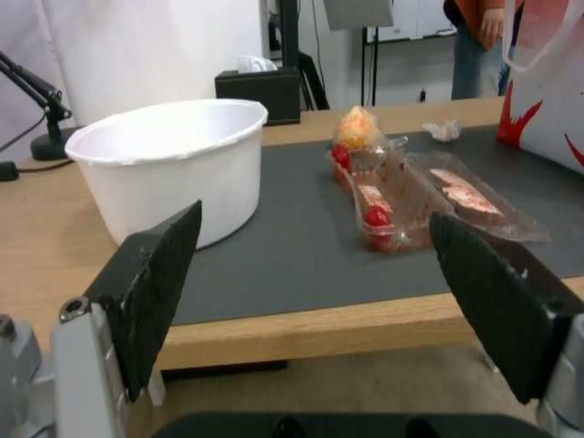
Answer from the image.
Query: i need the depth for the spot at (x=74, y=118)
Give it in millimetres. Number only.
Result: 821
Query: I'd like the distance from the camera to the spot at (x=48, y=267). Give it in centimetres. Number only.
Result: 30.1
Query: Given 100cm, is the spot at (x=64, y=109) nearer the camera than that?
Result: Yes
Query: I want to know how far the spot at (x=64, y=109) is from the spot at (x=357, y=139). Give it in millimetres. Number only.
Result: 638
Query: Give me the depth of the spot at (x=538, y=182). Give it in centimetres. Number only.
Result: 38.9
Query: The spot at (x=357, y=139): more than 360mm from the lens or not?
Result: Yes
